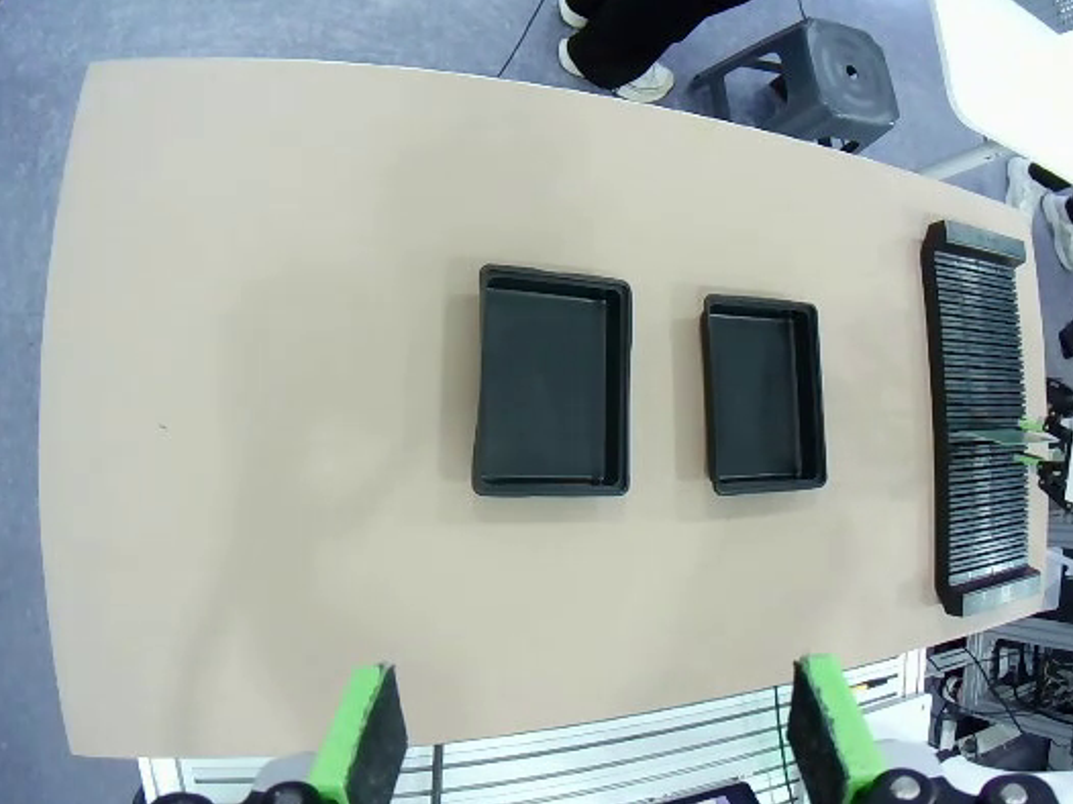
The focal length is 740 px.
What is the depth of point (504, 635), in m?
0.622
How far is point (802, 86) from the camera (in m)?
1.442
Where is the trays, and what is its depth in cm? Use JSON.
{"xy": [551, 380], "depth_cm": 64.1}
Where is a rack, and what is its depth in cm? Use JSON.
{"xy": [982, 421], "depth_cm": 84.5}
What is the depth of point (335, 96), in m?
0.562
